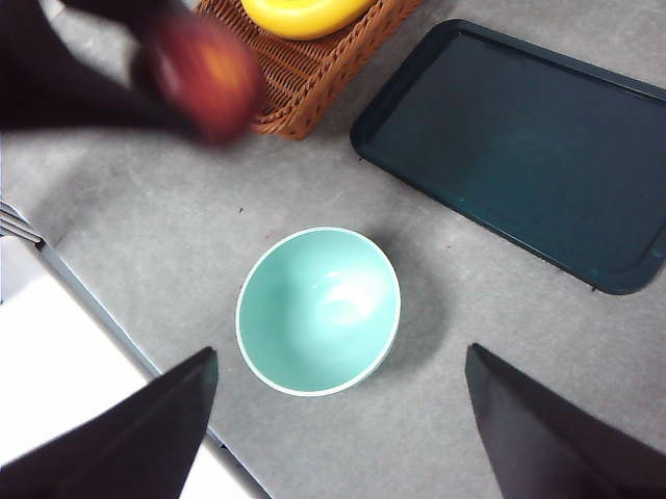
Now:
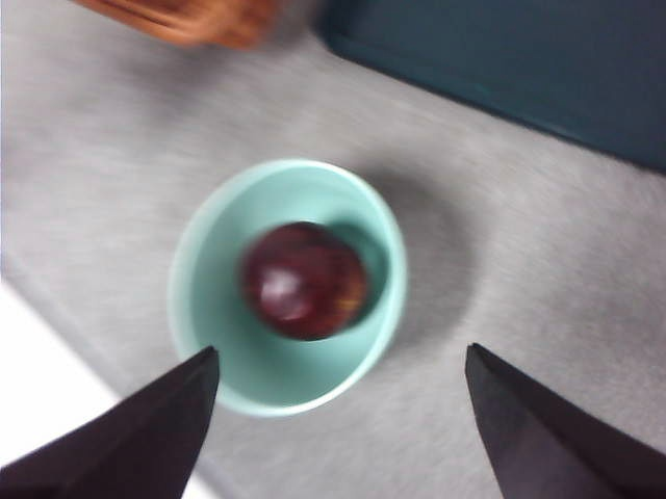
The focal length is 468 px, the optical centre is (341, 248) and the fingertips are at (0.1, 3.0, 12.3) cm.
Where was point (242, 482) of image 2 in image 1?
[255, 459]
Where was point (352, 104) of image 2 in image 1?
[368, 192]
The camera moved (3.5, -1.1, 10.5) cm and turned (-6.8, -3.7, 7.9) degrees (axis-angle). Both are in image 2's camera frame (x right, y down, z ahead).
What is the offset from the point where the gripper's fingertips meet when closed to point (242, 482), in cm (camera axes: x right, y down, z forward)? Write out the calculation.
In image 1: (255, 459)
Lens distortion: small
Corrected for the turn = (255, 459) rotated by (6.8, 3.7, -7.9) degrees = (313, 401)
Parallax in y = 401 − 482 = -81 px
Pixels from centre = 401 − 248 = 153 px
Depth = (focal length × move down − pixels from centre × move ahead) ÷ parallax = (468 × (-1.1) − 153 × 10.5) ÷ (-81) = (-514.8 − 1606.5) ÷ (-81) = -2121.3 ÷ (-81) = 26.2 cm
Right of the camera = (x − centre x) × depth ÷ focal length = (242 − 341) × 26.2 ÷ 468 = -5.5 cm
Down from the camera = (y − centre y) × depth ÷ focal length = (482 − 248) × 26.2 ÷ 468 = 13.1 cm
From the fingertips = (right, down, depth) − fingertips = (-5.5, 13.1, 26.2) − (0.1, 3.0, 12.3) = (-5.6, 10.1, 13.9) cm
Is that point where the fingertips would close? no
